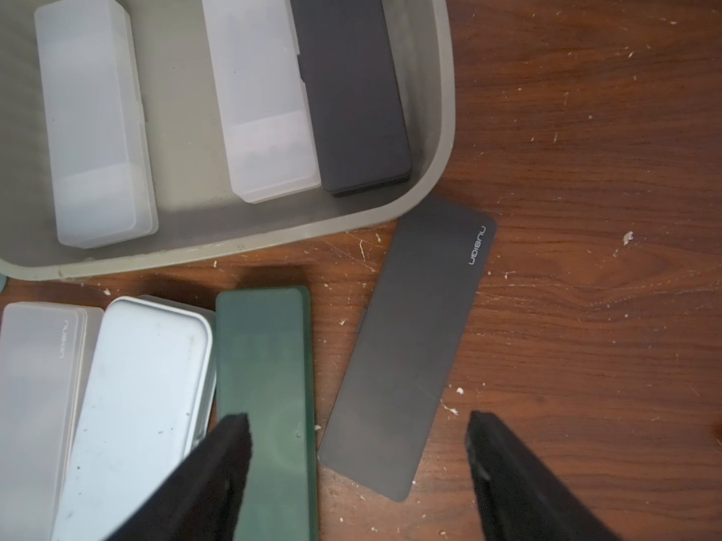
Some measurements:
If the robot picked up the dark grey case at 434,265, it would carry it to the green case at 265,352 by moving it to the left in the frame.
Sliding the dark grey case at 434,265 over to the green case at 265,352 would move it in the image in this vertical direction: down.
